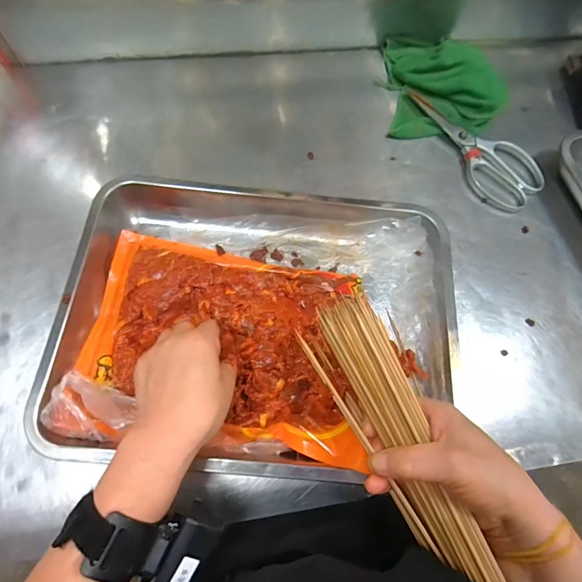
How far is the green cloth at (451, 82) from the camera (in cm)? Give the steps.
Edges: (388, 88), (506, 88)
Real size ≈ 16.7 cm
Size in the image = 506 - 388 = 118 px
Focal length ≈ 370 px
Distance = focal length × real size / size in the image = 370 × 16.7 / 118 = 52.4 cm
